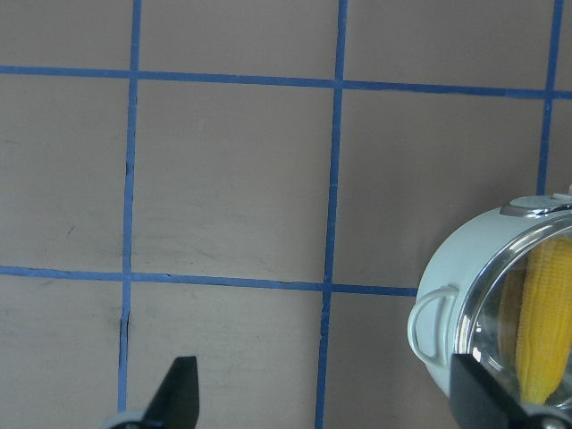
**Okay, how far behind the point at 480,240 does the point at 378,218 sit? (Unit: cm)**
Looks like 9.7 centimetres.

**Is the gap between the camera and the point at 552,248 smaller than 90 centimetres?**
yes

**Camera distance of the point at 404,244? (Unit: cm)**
Roughly 48.7 centimetres from the viewpoint.

